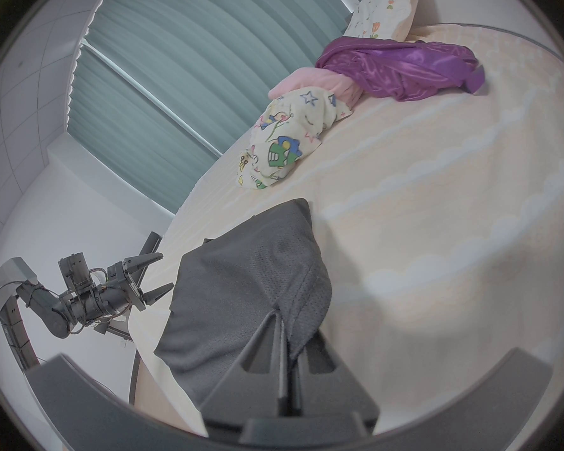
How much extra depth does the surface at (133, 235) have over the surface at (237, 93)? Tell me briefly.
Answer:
Something like 28.0 in.
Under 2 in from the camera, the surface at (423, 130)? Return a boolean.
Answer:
false
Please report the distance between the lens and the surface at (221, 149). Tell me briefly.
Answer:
64.0 in or so.
